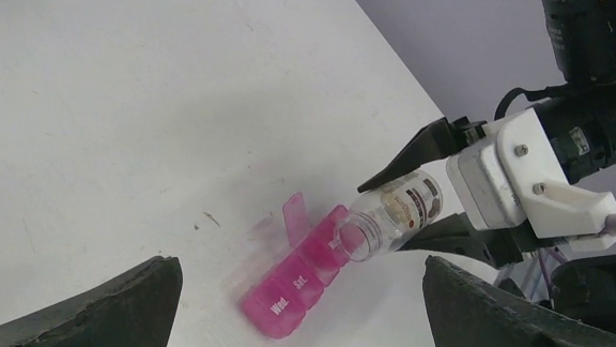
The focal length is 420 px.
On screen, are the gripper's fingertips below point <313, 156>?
Yes.
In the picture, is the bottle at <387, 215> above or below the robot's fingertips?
Above.
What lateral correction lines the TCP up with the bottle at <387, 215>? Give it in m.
0.06 m to the right.
